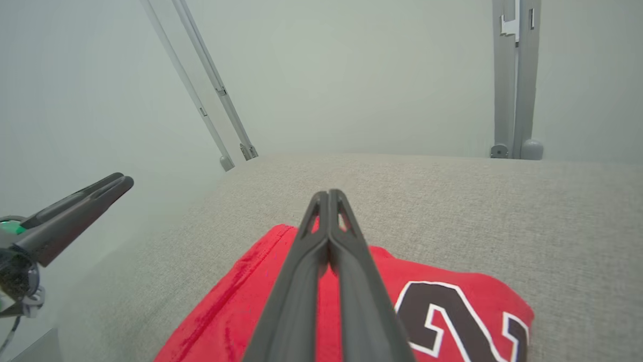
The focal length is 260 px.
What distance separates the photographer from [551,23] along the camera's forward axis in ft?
1.46

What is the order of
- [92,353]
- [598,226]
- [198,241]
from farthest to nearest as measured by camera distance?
[198,241] > [92,353] > [598,226]

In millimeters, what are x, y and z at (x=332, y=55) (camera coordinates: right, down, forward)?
(31, -347, 723)

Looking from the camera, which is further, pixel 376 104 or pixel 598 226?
pixel 376 104

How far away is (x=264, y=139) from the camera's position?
112.3cm

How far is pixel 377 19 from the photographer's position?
605 mm

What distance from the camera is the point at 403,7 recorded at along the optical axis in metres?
0.56

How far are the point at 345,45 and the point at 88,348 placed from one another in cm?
75.1

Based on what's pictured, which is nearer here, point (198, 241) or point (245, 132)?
point (198, 241)

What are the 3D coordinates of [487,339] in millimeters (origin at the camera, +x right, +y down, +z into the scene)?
(93, 89, 148)

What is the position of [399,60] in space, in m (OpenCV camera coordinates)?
(0.187, -0.287, 0.626)

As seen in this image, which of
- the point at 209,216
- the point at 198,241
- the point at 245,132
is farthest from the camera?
the point at 245,132

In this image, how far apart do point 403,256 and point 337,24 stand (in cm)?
63.2

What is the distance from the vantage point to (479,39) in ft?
1.69

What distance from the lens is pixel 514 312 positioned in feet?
0.53

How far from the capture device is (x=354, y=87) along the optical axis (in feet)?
2.42

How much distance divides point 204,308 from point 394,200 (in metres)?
0.23

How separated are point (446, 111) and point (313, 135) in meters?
0.45

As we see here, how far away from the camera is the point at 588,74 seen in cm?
45.0

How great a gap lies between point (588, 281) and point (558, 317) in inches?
1.62

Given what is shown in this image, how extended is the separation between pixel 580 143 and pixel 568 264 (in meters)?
0.47

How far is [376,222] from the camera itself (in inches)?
12.03

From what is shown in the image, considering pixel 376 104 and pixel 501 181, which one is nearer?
pixel 501 181
